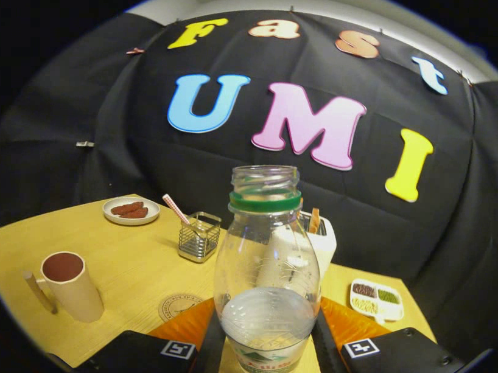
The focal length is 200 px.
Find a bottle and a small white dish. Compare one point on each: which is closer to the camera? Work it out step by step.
Bottle: pixel (268, 279), depth ~ 8.8 cm
Small white dish: pixel (130, 221), depth ~ 49.0 cm
Comparison: 8.8 < 49.0
Closer: bottle
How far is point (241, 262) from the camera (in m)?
0.09
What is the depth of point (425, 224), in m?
0.60
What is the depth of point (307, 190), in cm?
62.2
